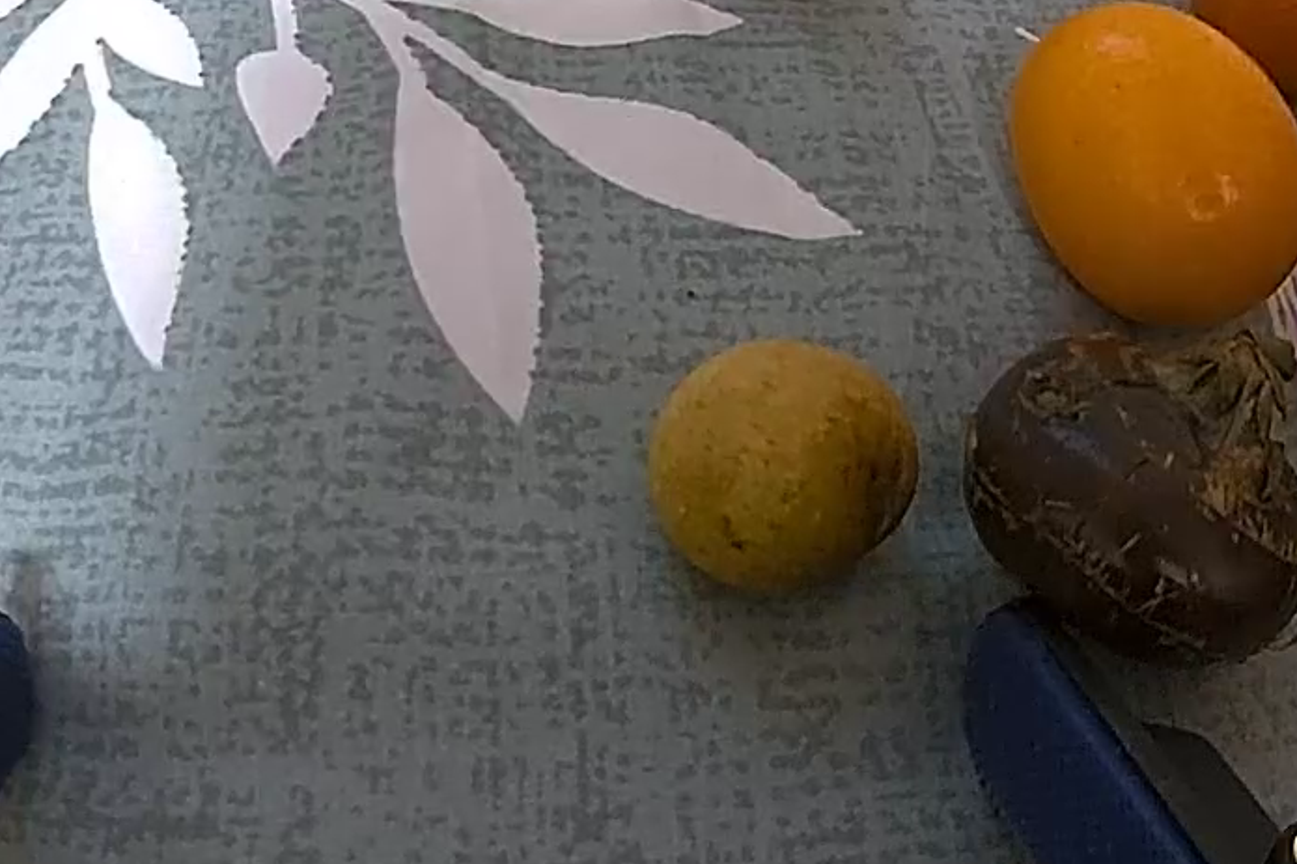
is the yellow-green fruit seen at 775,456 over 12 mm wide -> yes
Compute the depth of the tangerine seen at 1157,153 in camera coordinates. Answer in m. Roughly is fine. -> 0.12 m
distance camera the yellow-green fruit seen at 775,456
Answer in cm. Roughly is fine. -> 10 cm
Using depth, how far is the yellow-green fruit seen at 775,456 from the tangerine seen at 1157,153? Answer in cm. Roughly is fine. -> 6 cm
